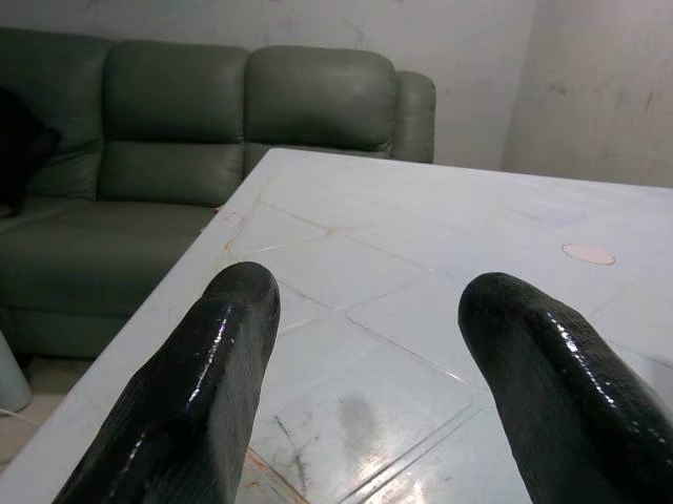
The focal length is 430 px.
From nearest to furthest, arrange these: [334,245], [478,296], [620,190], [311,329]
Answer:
[478,296], [311,329], [334,245], [620,190]

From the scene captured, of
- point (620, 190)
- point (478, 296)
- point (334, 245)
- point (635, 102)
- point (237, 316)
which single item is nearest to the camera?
point (237, 316)

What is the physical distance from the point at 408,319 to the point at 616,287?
21.0 cm

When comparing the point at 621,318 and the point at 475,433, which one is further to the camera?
the point at 621,318

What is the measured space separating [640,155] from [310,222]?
3.174ft

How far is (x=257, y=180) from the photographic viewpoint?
61.7 cm

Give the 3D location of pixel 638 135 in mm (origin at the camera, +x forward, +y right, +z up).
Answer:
(1042, 733, 282)

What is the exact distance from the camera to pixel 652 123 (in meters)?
1.001

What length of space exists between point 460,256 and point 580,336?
349 mm

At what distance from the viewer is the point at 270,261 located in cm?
37.1

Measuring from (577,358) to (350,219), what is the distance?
42.2cm

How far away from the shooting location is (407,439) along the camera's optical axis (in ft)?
0.668

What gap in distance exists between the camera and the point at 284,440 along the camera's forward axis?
19.7 centimetres

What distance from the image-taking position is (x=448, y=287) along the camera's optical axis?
0.350 meters

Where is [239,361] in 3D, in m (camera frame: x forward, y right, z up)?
(0.072, -0.017, -0.019)

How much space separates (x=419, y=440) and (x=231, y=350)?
163 millimetres

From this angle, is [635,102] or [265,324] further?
[635,102]

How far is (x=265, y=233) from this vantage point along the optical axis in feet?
1.410

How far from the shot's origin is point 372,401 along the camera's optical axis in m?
0.225

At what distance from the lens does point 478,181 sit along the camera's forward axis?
0.747m

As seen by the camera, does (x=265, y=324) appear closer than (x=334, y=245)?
Yes

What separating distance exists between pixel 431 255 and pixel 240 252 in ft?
0.585

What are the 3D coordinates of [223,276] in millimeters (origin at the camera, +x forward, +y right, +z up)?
(98, -26, -6)
